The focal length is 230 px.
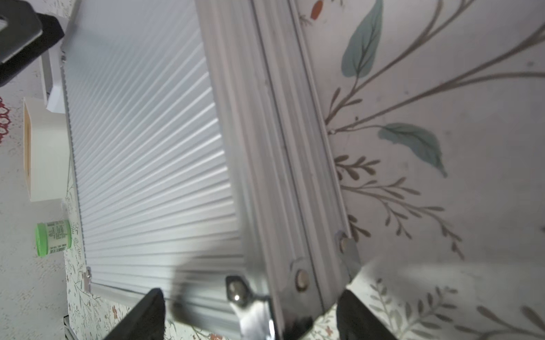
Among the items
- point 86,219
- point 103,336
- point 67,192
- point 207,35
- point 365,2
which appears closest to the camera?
point 207,35

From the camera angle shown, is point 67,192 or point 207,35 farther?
point 67,192

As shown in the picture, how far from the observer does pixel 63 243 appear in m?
0.46

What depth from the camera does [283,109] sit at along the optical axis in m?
0.09

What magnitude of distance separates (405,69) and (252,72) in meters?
0.06

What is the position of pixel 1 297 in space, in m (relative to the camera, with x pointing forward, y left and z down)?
(0.482, 0.637, 0.281)

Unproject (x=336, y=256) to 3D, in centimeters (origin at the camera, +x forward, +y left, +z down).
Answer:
(8.9, -2.3, 3.0)

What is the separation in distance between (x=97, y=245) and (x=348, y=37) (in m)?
0.20

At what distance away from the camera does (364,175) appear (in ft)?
0.36

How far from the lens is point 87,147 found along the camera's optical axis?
6.40 inches

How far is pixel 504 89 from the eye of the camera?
3.32 inches

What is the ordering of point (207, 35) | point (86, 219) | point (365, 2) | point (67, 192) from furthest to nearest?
point (67, 192)
point (86, 219)
point (365, 2)
point (207, 35)

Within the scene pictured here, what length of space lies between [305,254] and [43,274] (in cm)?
79.8

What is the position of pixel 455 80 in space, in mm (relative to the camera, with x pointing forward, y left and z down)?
(91, -65, -30)

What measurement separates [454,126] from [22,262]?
0.84 m

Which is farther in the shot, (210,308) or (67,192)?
(67,192)

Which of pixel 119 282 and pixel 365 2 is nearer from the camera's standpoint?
pixel 365 2

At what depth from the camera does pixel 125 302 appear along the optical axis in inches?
4.99

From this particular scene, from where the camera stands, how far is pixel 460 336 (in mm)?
93

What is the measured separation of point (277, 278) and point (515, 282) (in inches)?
3.15

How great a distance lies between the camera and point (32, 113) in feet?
1.30

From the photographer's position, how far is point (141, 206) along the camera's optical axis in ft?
0.37

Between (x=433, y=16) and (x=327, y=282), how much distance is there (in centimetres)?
10.0
